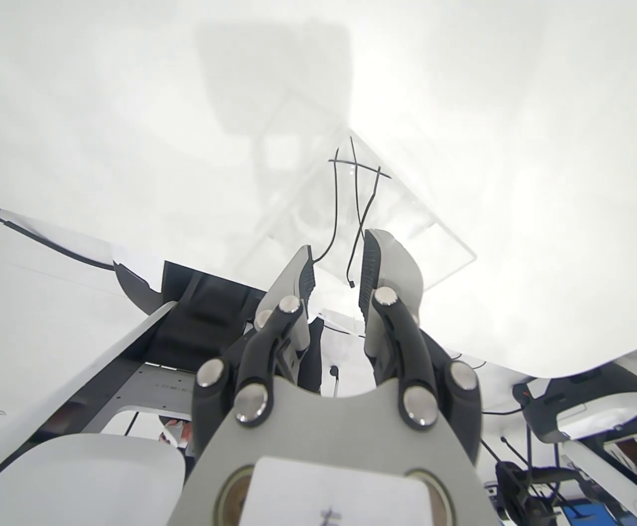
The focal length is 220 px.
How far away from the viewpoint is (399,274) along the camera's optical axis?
0.306ft

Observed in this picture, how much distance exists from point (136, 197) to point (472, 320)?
0.293m

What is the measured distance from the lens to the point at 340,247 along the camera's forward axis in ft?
0.550

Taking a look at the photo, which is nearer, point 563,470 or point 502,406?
point 502,406

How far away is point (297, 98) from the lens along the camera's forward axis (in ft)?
0.370

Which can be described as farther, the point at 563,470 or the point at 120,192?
the point at 563,470

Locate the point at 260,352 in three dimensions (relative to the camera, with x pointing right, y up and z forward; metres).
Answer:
(-0.024, -0.033, 0.068)

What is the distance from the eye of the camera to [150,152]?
127 millimetres

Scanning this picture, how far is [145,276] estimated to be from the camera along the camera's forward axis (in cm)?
58.8

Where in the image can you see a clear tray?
[451,251]

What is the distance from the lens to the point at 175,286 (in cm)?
59.9

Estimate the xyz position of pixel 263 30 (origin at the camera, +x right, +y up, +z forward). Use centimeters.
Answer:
(-3.3, 9.5, 9.8)

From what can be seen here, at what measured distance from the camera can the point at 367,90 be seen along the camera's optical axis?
0.111 meters

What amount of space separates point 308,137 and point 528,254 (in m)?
0.184

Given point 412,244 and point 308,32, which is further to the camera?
point 412,244

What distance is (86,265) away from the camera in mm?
989

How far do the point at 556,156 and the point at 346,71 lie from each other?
5.09 inches

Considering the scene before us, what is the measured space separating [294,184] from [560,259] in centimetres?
21.1
